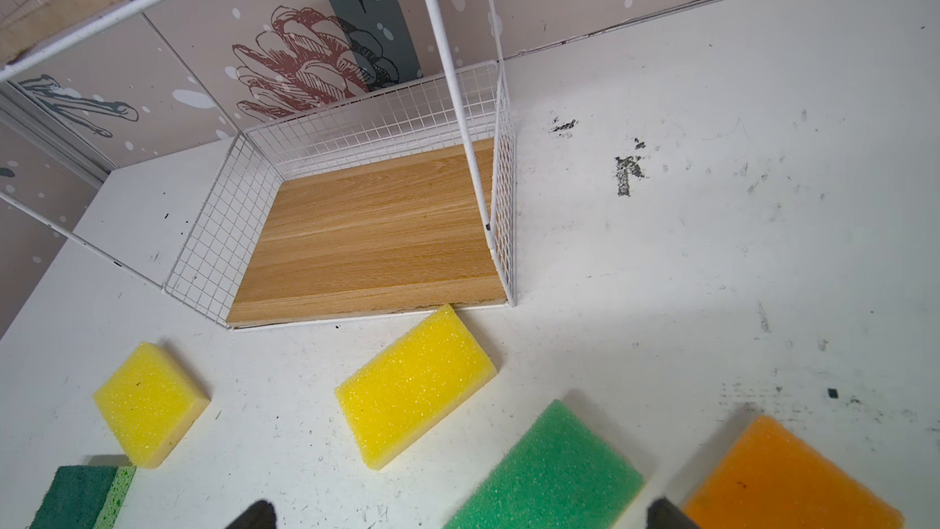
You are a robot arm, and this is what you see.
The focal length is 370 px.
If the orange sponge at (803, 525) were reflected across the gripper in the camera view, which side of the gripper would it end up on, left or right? Left.
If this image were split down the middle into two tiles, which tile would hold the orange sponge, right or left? Right.
